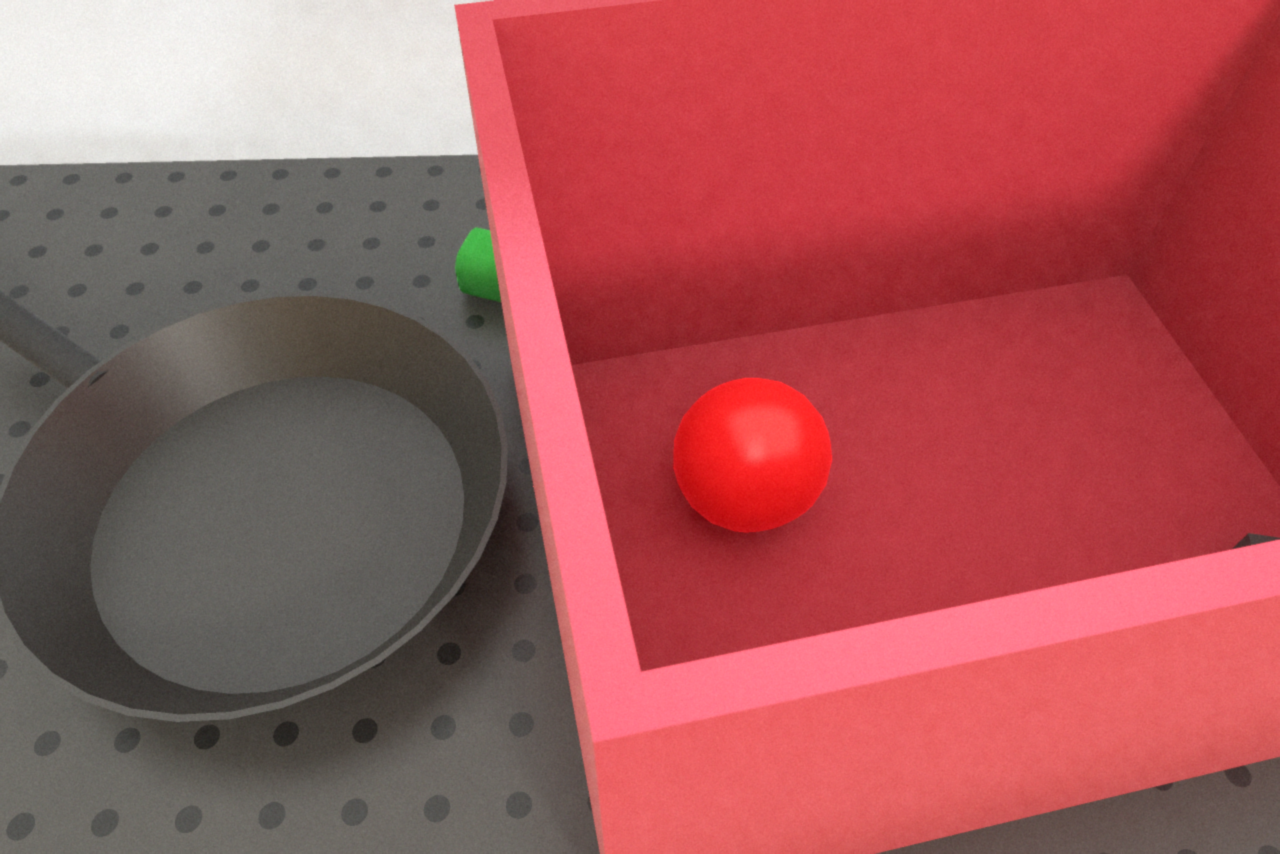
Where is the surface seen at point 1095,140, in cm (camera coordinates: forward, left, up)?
(50.0, -23.8, 14.9)

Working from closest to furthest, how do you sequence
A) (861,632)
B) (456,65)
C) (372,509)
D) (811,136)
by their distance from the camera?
(861,632) < (811,136) < (372,509) < (456,65)

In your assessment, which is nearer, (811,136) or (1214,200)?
(811,136)

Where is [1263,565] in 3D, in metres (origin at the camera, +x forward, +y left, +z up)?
(0.237, -0.154, -0.034)

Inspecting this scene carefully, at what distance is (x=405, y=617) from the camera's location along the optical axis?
1.509 feet

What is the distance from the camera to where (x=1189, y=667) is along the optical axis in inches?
10.58

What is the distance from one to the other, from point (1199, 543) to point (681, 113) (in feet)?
1.108

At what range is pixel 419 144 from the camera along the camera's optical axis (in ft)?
2.723

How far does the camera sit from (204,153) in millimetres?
828

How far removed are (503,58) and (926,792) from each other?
321 millimetres

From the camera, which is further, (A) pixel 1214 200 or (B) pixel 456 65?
(B) pixel 456 65

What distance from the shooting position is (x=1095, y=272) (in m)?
0.591

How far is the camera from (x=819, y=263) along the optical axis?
20.87 inches

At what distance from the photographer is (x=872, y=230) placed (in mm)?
518

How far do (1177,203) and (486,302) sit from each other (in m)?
0.406

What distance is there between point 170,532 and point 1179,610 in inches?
17.66

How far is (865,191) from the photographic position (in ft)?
1.620

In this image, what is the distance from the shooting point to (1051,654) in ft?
0.757

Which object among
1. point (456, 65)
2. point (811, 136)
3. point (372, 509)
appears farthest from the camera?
point (456, 65)

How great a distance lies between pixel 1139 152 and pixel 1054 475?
0.179m

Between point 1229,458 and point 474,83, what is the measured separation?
439 millimetres

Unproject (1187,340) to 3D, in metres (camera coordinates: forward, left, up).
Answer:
(0.557, -0.318, 0.050)

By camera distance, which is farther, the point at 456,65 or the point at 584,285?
the point at 456,65
